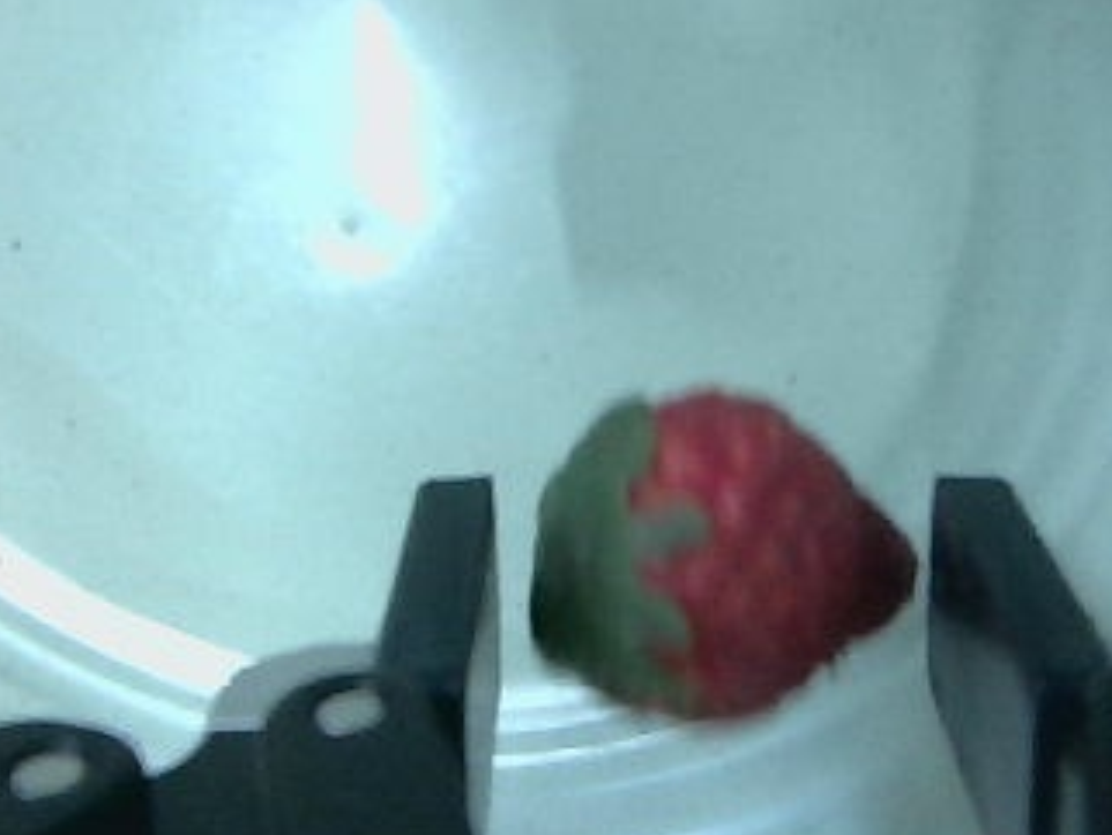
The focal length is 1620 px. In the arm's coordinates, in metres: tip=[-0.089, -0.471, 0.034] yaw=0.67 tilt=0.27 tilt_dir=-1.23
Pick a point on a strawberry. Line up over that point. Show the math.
Strawberry: at (718, 559)
Going straight down, the gripper lands at: (719, 574)
Error right in the image ≈ 0.000 m
Error up in the image ≈ 0.016 m
Image right, in the arm's axes = (cos(yaw), sin(yaw)) = (cos(0.67), sin(0.67)) = (0.784, 0.621)
Image up, in the arm's axes = (-sin(yaw), cos(yaw)) = (-0.621, 0.784)
Move = error right · image right + error up · image up = 0.000 · (0.784, 0.621) + 0.016 · (-0.621, 0.784) = (-0.010, 0.013) m
New position = tip + move = (-0.089, -0.471) + (-0.010, 0.013) = (-0.099, -0.458) m
Distance to move = √((-0.010)² + 0.013²) = 0.016 m
Lined up before moving (within 0.02 m)? 0.016 < 0.02, so yes
